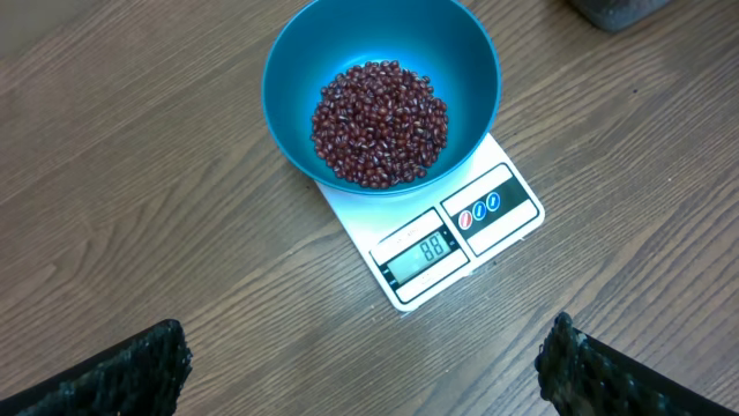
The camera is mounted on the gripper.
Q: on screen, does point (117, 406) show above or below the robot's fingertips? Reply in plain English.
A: Point (117, 406) appears below the robot's fingertips in the photo.
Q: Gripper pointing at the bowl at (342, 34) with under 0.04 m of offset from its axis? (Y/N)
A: N.
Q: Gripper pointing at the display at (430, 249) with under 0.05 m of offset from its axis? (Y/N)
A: N.
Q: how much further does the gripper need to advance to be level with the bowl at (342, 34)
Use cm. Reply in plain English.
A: For the fingertips to be even with the bowl at (342, 34), the arm must advance 27.2 cm.
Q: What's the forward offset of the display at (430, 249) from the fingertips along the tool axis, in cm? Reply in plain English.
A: Along where the gripper points, the separation between its tips and the display at (430, 249) is 19.9 cm.
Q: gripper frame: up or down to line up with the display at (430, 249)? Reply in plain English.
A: In the end effector's frame, pointing straight at the display at (430, 249) requires the gripper to move down.
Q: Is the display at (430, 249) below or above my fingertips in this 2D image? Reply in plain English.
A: In the 2D image, the display at (430, 249) is above the fingertips.
